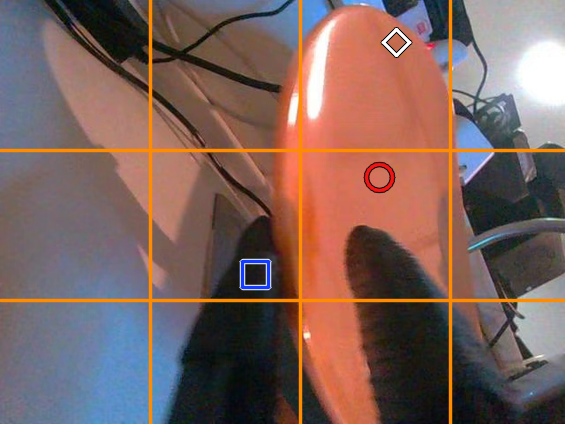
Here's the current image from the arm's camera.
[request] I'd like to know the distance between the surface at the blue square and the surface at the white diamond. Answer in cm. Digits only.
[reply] 16.0
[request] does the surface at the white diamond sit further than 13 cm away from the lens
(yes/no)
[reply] yes
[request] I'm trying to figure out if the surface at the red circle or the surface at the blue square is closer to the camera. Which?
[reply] surface at the blue square
